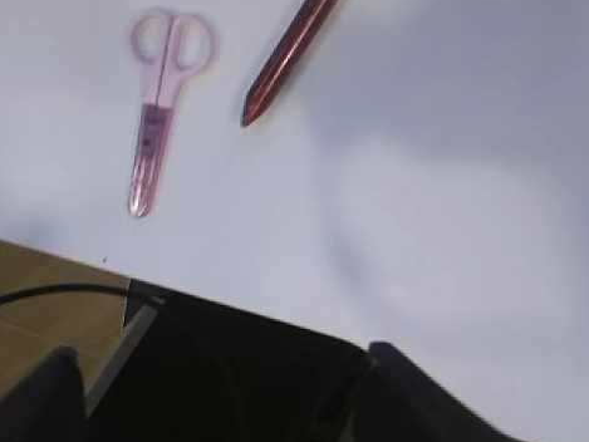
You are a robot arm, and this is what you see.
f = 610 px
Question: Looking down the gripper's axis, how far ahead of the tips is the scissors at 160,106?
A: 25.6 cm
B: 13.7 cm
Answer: A

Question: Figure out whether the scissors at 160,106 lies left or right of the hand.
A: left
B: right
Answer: A

